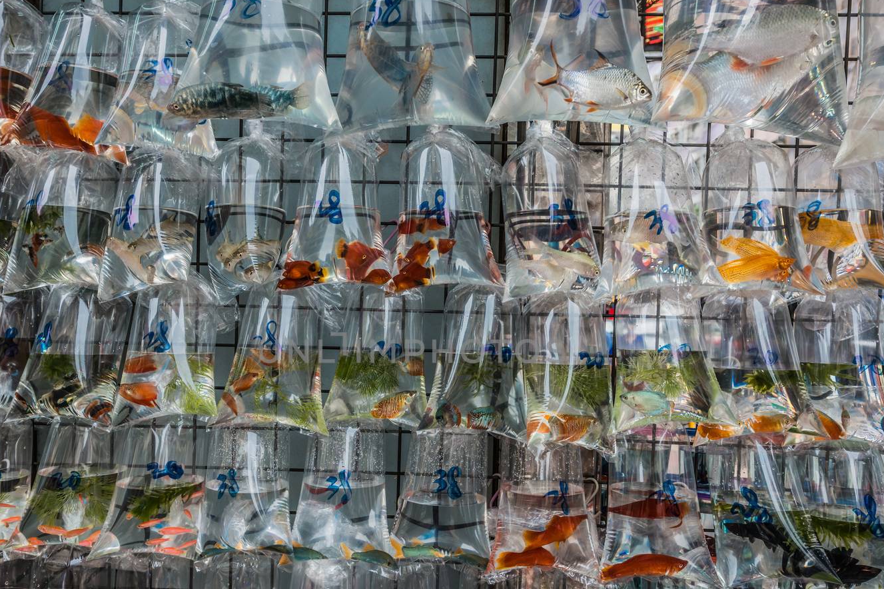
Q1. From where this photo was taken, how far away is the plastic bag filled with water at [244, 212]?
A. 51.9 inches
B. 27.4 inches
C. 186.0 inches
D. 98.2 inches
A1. A

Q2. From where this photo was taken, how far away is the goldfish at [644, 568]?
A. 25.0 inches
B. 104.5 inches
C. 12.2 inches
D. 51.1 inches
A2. D

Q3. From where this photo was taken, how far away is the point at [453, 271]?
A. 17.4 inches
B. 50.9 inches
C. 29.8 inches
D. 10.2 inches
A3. B

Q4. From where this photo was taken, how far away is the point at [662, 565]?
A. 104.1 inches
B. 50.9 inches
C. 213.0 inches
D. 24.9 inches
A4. B

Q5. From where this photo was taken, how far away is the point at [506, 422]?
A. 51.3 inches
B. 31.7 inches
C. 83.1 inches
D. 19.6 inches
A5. A

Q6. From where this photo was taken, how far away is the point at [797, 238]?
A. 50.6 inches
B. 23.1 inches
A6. A

